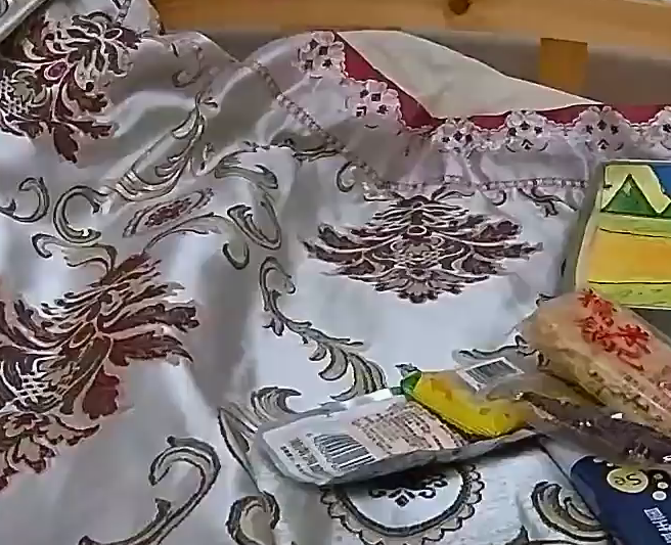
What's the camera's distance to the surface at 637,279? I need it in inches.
19.3 in
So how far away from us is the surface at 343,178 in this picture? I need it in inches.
25.9 in
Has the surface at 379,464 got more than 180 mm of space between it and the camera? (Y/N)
Y
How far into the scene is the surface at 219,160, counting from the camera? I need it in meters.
0.596 m
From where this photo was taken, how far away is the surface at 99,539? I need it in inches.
9.4 in
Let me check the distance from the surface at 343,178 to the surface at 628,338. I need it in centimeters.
35.1 cm
